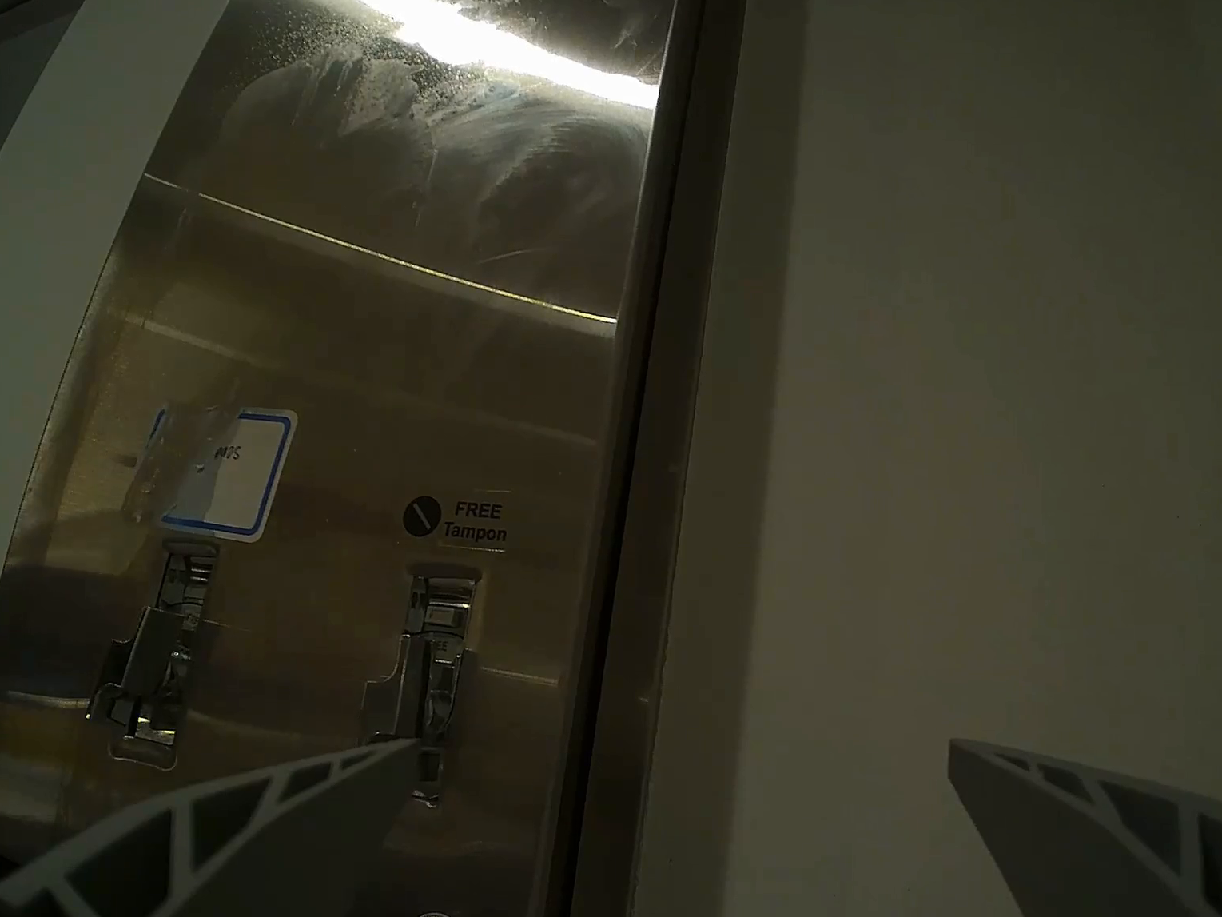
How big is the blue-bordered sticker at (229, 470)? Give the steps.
True span ≈ 5.8 cm
Edges: (209, 535), (249, 408)
Apparent span = √((249 − 209)² + (535 − 408)²) = 133 px
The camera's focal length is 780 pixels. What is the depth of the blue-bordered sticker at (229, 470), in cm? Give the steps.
Distance from the camera = focal length × true span ÷ apparent span = 780 × 5.8 ÷ 133 = 34.0 cm
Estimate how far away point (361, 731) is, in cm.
28.0
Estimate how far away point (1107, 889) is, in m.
0.075
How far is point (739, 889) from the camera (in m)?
0.294
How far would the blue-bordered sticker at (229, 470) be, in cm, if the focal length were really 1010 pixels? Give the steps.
Distance from the camera = focal length × true span ÷ apparent span = 1010 × 5.8 ÷ 133 = 44.0 cm
